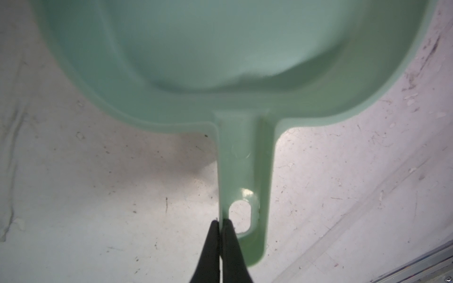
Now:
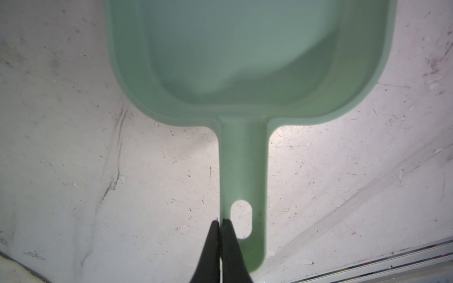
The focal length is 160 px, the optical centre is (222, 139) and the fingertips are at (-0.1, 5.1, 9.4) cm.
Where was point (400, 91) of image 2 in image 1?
[382, 105]
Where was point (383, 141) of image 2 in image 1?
[365, 160]
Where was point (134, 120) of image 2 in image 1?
[40, 129]
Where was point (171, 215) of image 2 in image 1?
[106, 271]
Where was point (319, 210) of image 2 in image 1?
[301, 243]
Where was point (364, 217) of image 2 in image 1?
[347, 245]
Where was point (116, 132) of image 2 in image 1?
[6, 147]
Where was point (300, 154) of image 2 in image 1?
[281, 177]
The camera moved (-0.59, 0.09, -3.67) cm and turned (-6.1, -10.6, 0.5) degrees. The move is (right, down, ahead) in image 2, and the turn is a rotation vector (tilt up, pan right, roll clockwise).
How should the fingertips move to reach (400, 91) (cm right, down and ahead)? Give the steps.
In image 1: (382, 105)
Lens distortion: small
With the camera's turn undone = (382, 105) rotated by (6.1, 10.6, -0.5) degrees = (463, 73)
Parallax in x = 463 - 400 = 63 px
Pixels from centre = 463 - 222 = 241 px
Depth = (focal length * move right - pixels from centre * move ahead) / parallax = (160 * (-0.59) - 241 * (-3.67)) / 63 = (-94.4 - (-884.47)) / 63 = 790.07 / 63 = 12.5 cm
Right of the camera: about 14.0 cm
Down from the camera: about -3.6 cm
Offset = (right, down, depth) - fingertips = (14.0, -3.6, 12.5) - (-0.1, 5.1, 9.4) = (14.1, -8.7, 3.1) cm
Between the fingers? no
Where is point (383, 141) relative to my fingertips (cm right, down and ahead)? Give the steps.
In image 1: (365, 160)
Lens distortion: small
With the camera's turn undone = (365, 160) rotated by (6.1, 10.6, -0.5) degrees = (428, 144)
Parallax in x = 428 - 383 = 45 px
Pixels from centre = 428 - 222 = 206 px
Depth = (focal length * move right - pixels from centre * move ahead) / parallax = (160 * (-0.59) - 206 * (-3.67)) / 45 = (-94.4 - (-756.02)) / 45 = 661.62 / 45 = 14.7 cm
Right of the camera = (x - centre x) * depth / focal length = (383 - 222) * 14.7 / 160 = 14.8 cm
Down from the camera = (y - centre y) * depth / focal length = (141 - 139) * 14.7 / 160 = 0.2 cm
Offset = (right, down, depth) - fingertips = (14.8, 0.2, 14.7) - (-0.1, 5.1, 9.4) = (14.9, -4.9, 5.3) cm
Between the fingers? no
